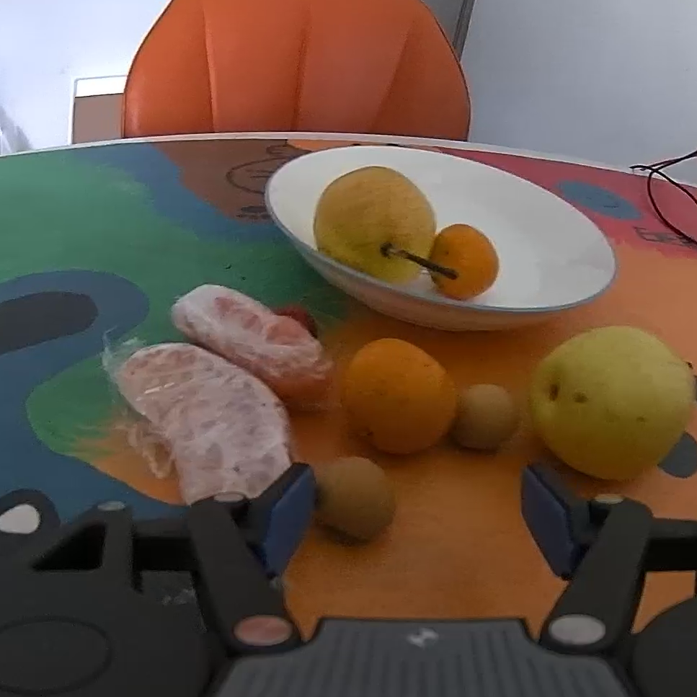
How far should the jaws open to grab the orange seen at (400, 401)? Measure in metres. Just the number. 0.042
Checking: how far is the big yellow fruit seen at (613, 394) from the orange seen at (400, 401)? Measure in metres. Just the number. 0.074
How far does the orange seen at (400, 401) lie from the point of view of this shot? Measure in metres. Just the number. 0.183
